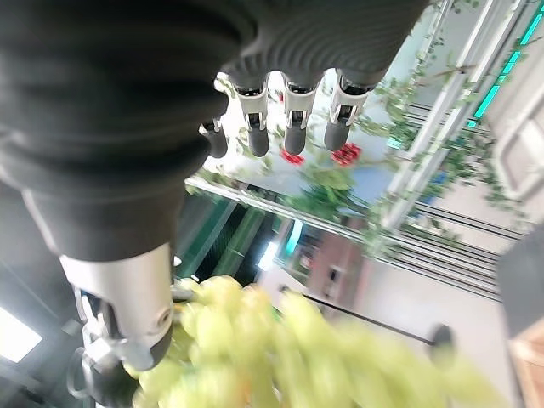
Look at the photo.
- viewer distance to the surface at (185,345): 6.3 in
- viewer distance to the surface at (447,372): 4.5 in
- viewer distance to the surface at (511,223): 49.1 in
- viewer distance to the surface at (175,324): 6.8 in
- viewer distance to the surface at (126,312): 3.3 in
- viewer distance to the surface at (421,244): 43.8 in
